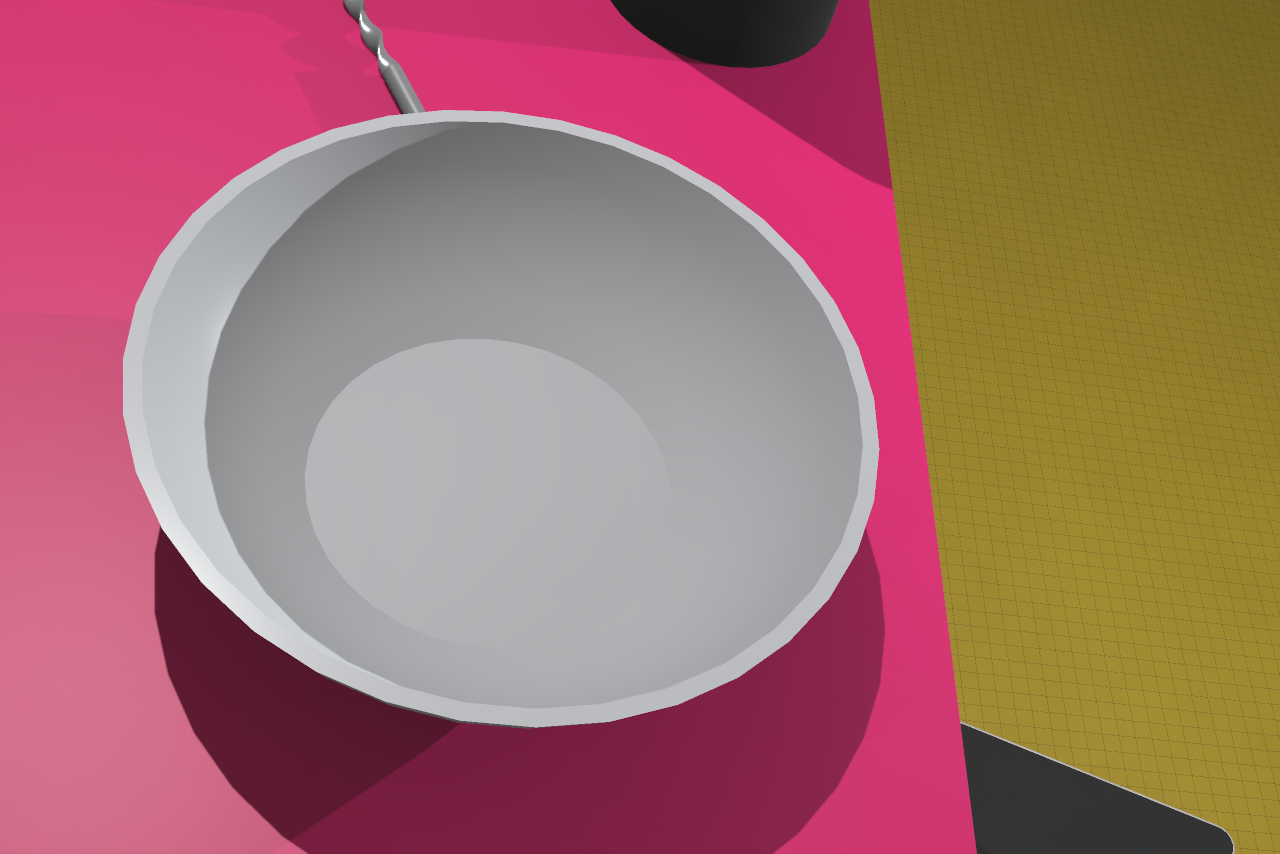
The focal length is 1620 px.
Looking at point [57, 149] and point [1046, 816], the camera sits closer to point [57, 149].
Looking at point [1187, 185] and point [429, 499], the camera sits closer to point [429, 499].
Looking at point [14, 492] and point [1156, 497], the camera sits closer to point [14, 492].
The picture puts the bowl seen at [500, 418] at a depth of 31.1 centimeters.
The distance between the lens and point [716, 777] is 28.1 centimeters.
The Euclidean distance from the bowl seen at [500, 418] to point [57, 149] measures 11.0 centimeters.
